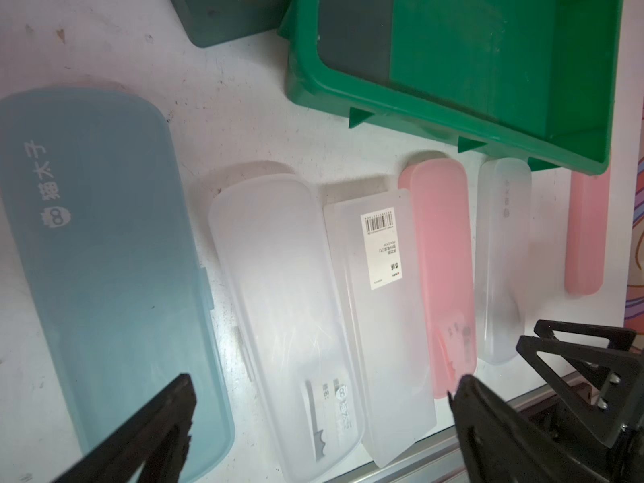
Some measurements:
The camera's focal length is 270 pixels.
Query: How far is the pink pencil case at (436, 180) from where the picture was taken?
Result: Approx. 24.5 cm.
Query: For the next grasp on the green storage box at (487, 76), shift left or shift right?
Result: Right.
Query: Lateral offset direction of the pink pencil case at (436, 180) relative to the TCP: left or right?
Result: Right.
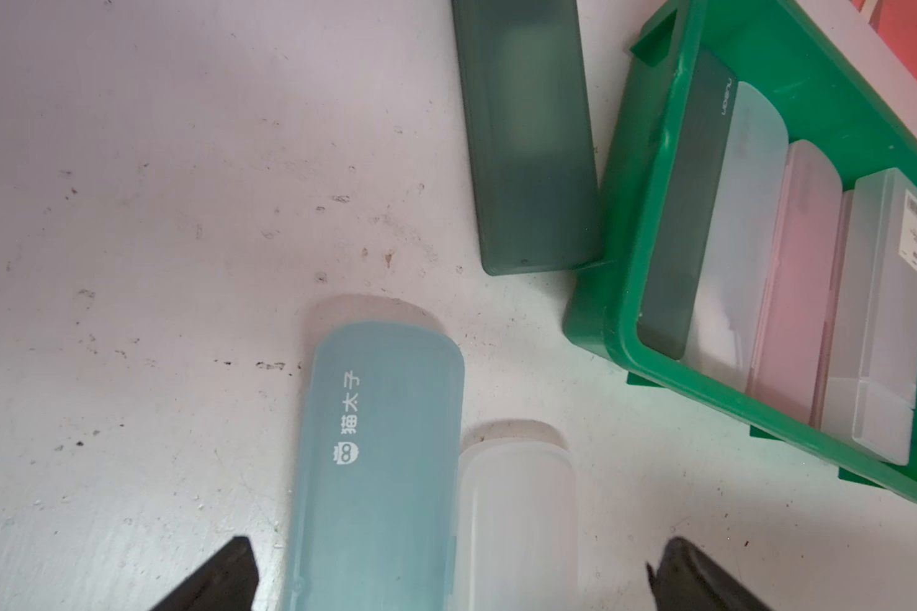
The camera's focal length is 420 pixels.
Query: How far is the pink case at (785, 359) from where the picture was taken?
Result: Approx. 30.5 cm.
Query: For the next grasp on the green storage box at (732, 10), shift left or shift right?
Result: Right.
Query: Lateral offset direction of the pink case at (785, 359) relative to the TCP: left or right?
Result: Right.
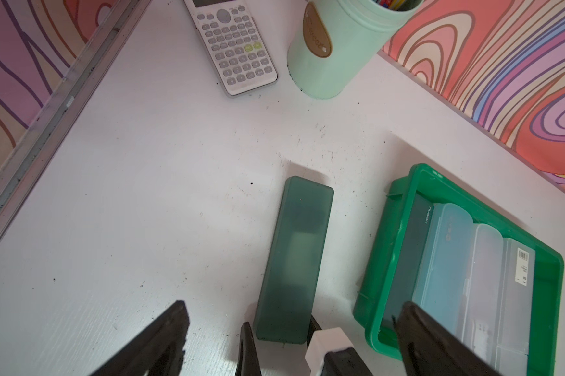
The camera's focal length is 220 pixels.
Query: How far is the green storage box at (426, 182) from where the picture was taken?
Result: Approx. 34.0 cm.
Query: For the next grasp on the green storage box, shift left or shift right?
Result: Right.
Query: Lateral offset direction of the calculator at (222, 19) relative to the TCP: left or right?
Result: Left.
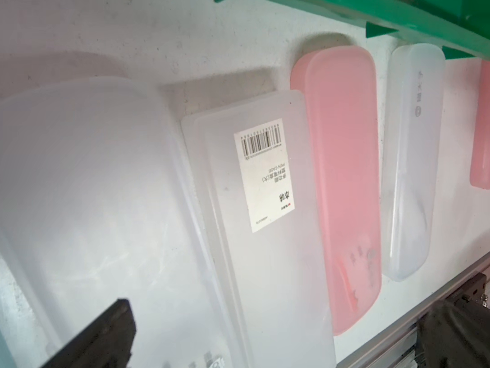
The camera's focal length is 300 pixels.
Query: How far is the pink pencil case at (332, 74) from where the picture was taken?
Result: Approx. 20.6 cm.
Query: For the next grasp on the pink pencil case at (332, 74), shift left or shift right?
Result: Right.
